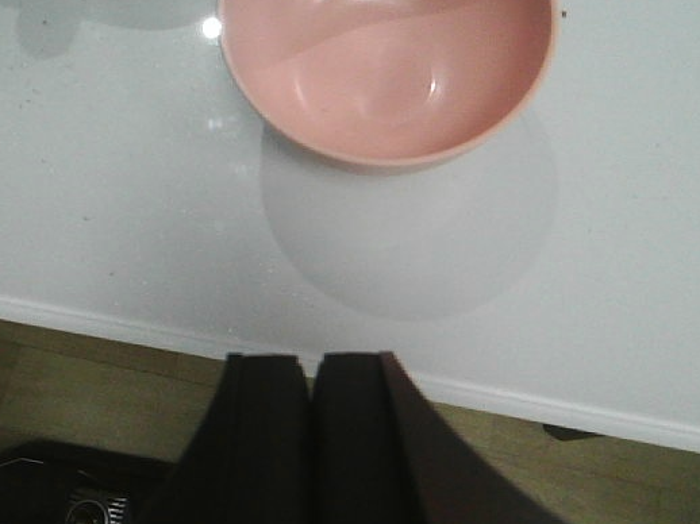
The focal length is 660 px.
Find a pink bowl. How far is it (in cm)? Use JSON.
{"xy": [385, 38], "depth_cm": 32.1}
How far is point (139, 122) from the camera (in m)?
0.322
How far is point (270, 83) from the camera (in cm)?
29.8
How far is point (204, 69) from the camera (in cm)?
32.9
